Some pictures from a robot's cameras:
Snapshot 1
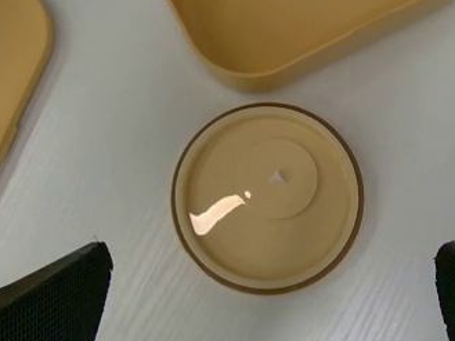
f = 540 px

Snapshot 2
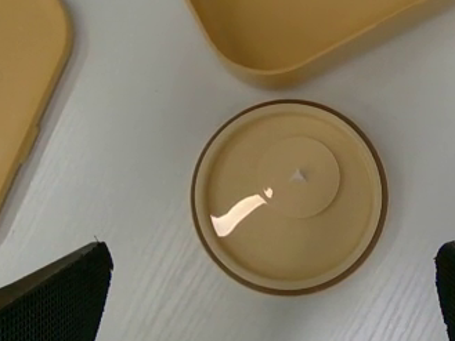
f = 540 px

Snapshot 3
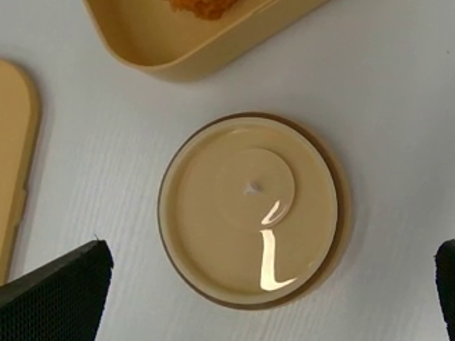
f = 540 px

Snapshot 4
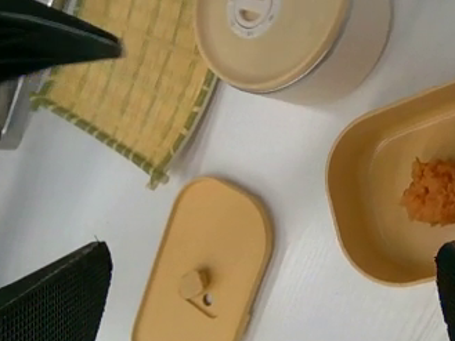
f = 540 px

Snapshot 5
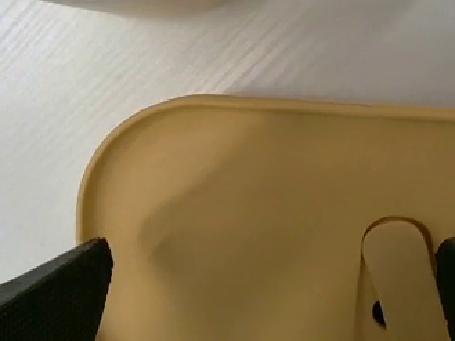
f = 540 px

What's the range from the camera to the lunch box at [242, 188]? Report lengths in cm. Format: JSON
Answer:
{"estimate_cm": 15.4}
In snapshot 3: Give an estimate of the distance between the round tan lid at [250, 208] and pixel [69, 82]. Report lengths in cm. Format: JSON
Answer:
{"estimate_cm": 15.3}
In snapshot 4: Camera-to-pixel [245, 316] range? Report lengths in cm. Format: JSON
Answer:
{"estimate_cm": 40.2}
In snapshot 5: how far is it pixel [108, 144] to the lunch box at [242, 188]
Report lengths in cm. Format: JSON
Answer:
{"estimate_cm": 4.1}
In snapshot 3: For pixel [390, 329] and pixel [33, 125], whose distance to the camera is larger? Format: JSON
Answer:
{"estimate": "pixel [33, 125]"}
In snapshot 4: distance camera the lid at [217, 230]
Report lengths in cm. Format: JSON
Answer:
{"estimate_cm": 42.8}
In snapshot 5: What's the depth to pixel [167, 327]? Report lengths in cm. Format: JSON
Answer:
{"estimate_cm": 16.6}
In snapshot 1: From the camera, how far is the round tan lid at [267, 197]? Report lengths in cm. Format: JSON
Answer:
{"estimate_cm": 31.1}
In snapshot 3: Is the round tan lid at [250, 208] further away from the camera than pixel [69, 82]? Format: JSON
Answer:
{"estimate": false}
